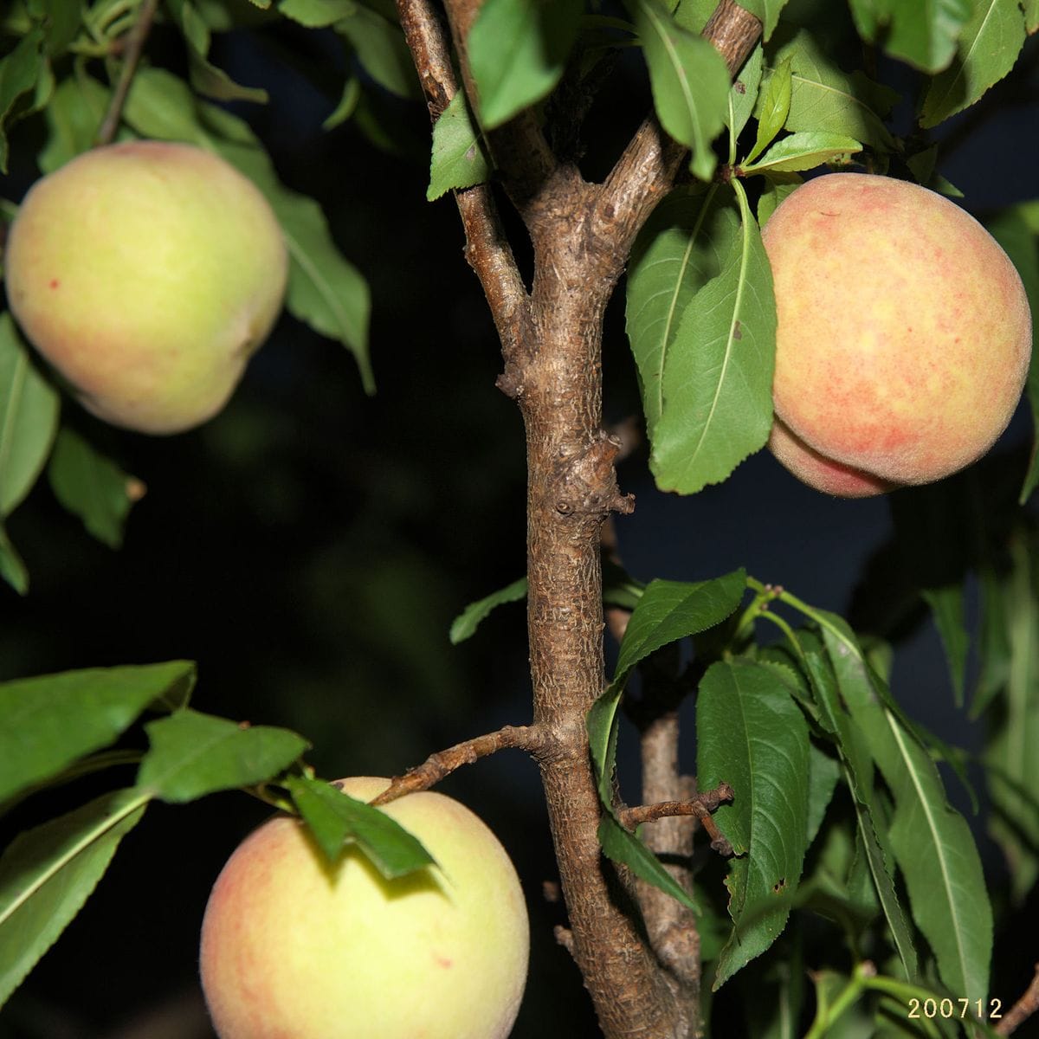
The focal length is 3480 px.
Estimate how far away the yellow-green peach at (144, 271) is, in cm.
81.1
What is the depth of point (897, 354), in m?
0.711
